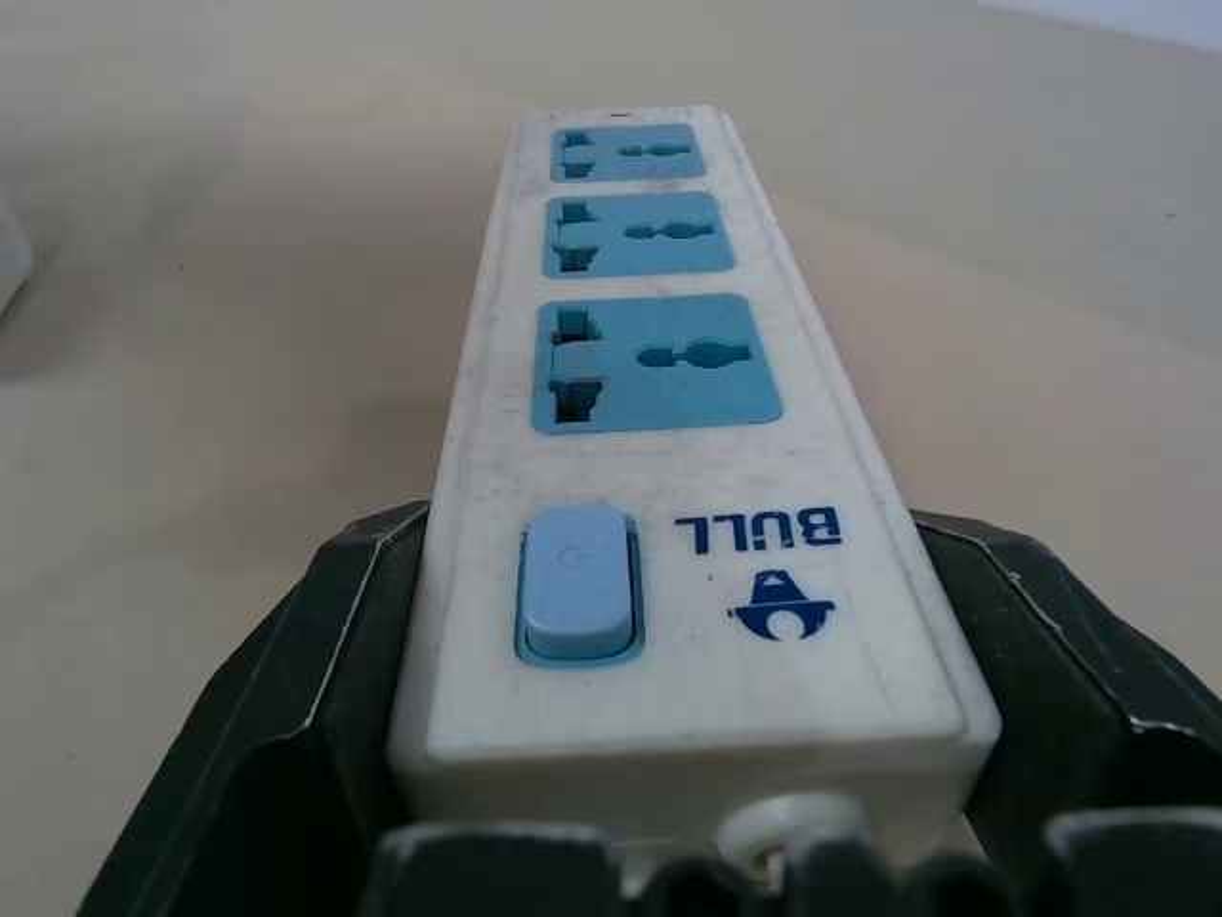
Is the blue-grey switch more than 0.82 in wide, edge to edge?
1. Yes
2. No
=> 2. No
